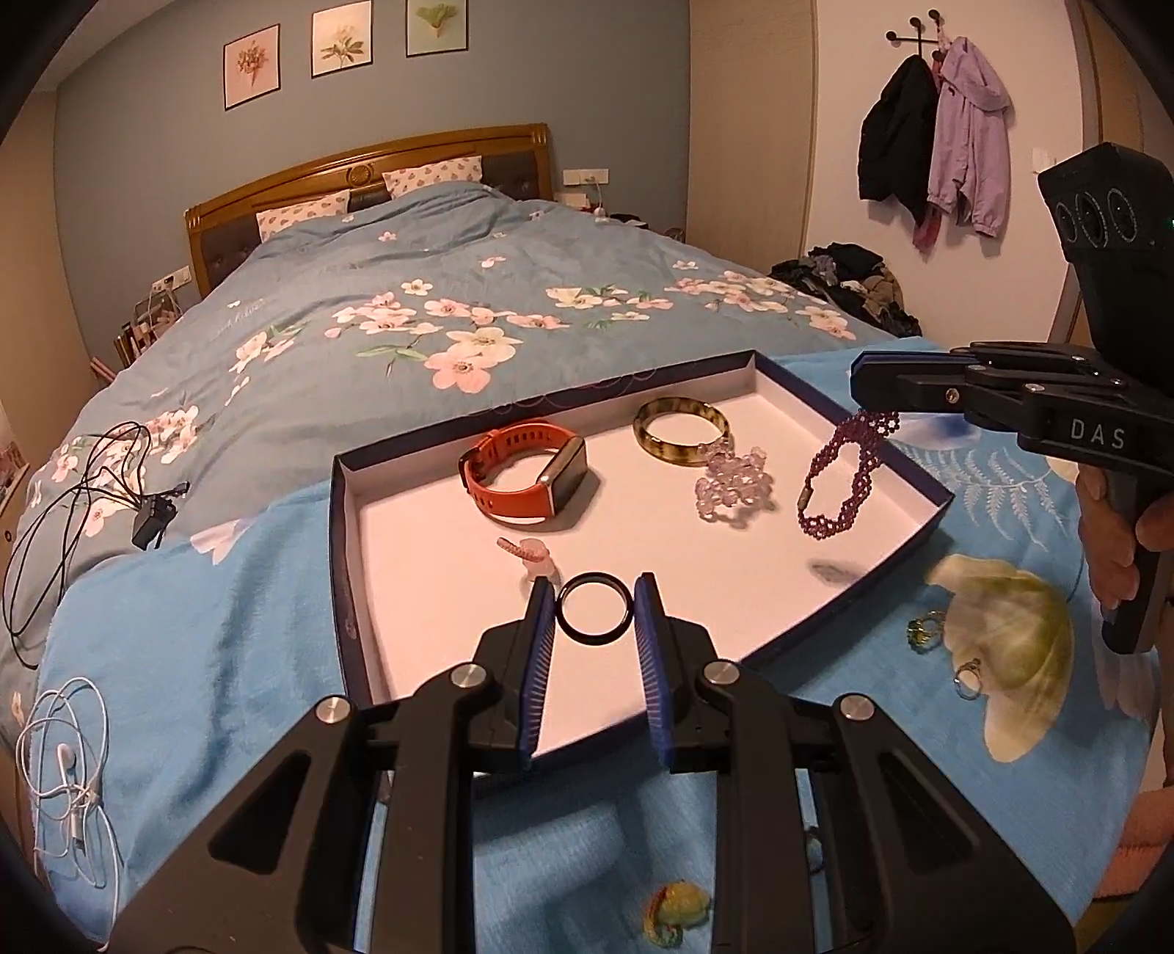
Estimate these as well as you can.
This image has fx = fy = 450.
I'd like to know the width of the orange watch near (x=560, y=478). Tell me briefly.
Approximately 0.068 metres.
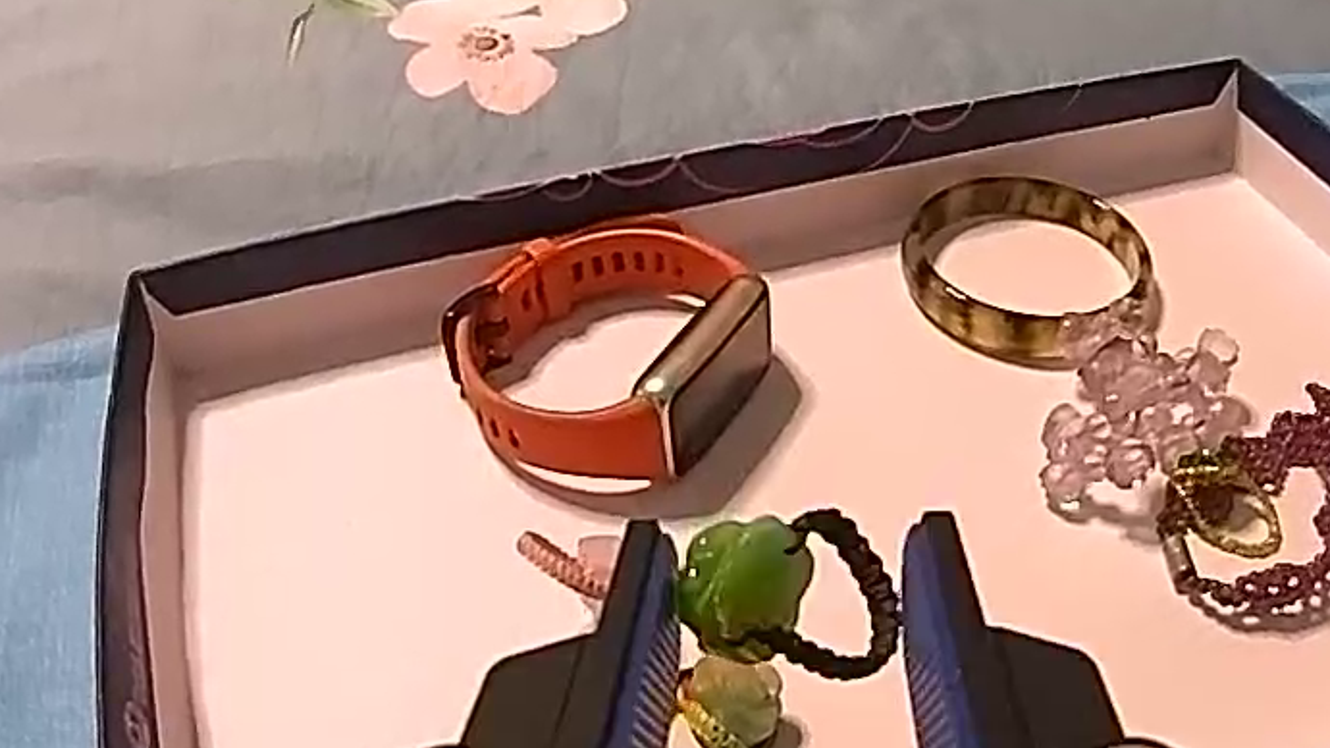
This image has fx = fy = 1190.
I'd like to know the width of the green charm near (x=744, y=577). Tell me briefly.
Approximately 0.013 metres.
